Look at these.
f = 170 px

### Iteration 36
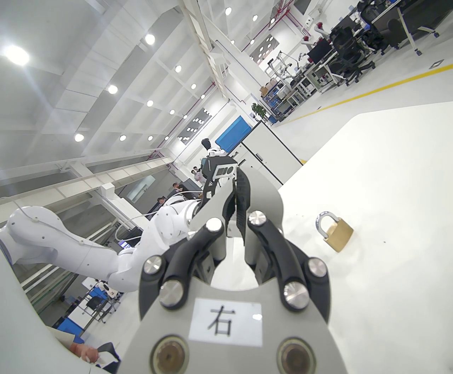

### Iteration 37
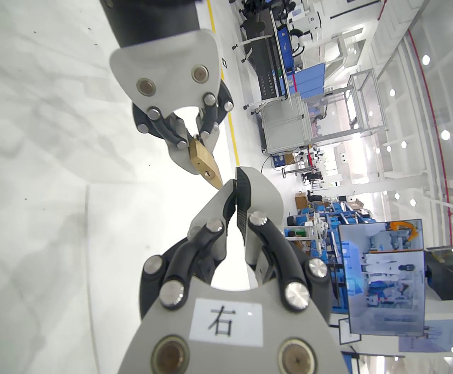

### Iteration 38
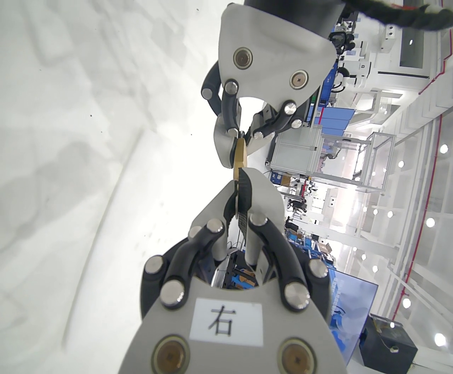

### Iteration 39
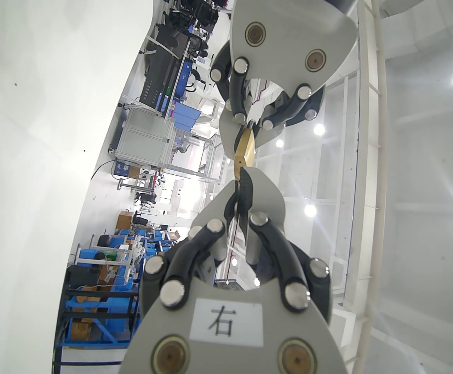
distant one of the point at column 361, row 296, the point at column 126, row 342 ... The point at column 361, row 296.
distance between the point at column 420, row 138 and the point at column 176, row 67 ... 4.16 m.
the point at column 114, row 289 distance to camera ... 2.32 m.
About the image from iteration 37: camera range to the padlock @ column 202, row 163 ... 0.16 m.
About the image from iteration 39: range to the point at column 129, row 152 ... 2.51 m.
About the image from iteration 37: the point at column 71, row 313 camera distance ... 0.16 m.
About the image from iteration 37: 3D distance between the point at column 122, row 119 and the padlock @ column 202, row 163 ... 0.17 m.
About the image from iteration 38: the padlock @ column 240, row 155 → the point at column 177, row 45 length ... 0.20 m.
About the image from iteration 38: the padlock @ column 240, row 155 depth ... 0.15 m.
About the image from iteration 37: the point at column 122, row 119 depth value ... 0.24 m.
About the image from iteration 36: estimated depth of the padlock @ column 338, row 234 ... 0.26 m.
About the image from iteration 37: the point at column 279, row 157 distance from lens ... 3.26 m.
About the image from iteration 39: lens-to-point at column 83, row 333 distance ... 1.95 m.
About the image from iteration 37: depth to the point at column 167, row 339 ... 0.05 m.
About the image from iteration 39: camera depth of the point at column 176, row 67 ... 2.63 m.
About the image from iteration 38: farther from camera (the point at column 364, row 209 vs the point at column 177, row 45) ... The point at column 364, row 209.
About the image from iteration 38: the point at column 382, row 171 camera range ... 2.54 m.
